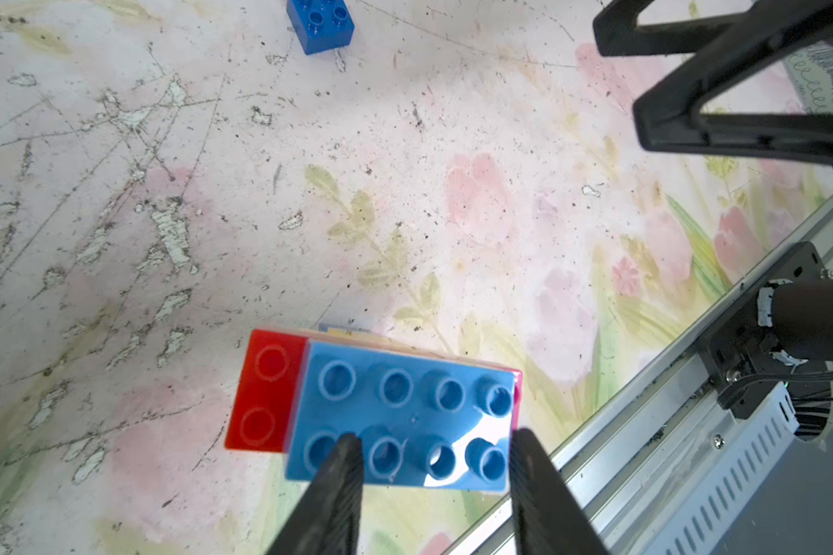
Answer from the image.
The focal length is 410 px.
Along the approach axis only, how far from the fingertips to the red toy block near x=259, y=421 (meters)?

Along the gripper's pointing direction, the red toy block near x=259, y=421 lies ahead of the fingertips by 0.019 meters.

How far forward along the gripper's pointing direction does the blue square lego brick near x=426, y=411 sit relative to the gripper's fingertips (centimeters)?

The remaining forward travel before the fingers are even with the blue square lego brick near x=426, y=411 is 1.6 centimeters.

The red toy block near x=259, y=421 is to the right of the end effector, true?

no

